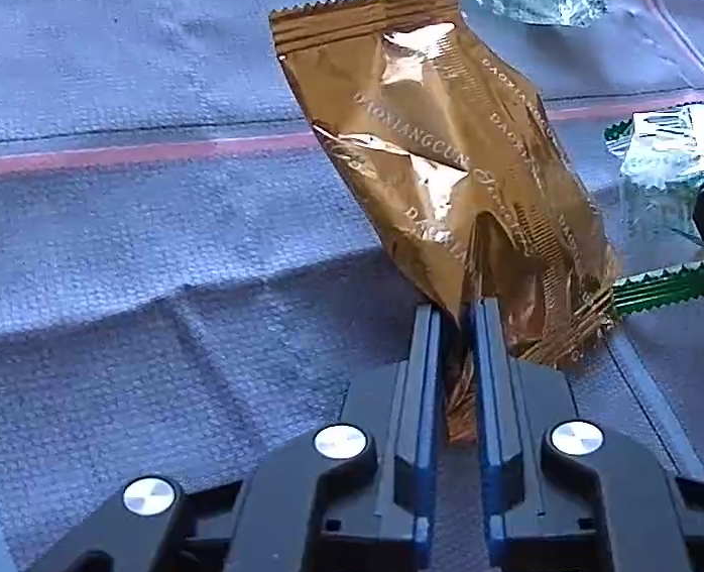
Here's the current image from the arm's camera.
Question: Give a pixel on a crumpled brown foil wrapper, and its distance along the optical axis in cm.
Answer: (447,155), 13.2 cm

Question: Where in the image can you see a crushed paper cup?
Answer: I don't see a crushed paper cup.

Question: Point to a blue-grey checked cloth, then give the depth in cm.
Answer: (43,14), 14.4 cm

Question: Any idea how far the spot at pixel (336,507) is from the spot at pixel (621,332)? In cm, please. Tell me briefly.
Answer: Looks like 12.0 cm.

